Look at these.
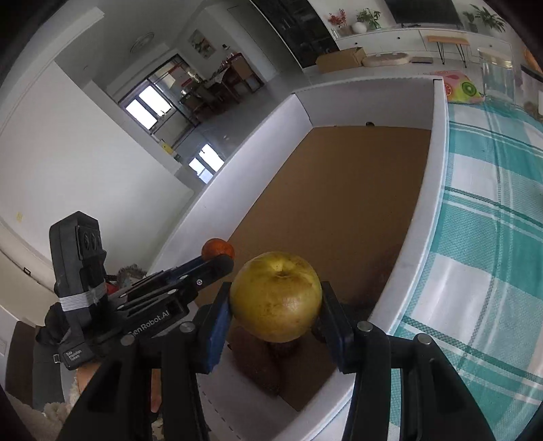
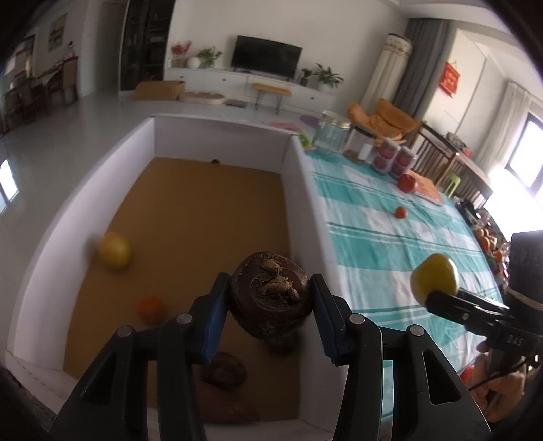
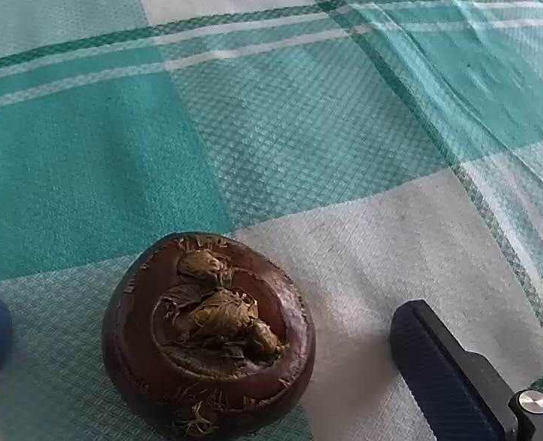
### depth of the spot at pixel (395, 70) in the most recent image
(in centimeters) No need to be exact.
17 cm

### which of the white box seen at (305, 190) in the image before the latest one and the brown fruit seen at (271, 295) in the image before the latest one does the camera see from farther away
The white box

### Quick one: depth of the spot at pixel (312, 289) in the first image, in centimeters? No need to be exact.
10 cm

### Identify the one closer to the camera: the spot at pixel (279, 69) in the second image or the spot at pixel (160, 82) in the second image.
The spot at pixel (160, 82) in the second image

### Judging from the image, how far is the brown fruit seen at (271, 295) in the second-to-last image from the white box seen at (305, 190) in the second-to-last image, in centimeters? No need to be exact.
19 cm

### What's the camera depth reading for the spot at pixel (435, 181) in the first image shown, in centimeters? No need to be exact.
11 cm

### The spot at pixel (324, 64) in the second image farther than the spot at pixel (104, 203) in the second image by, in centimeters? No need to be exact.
190 cm

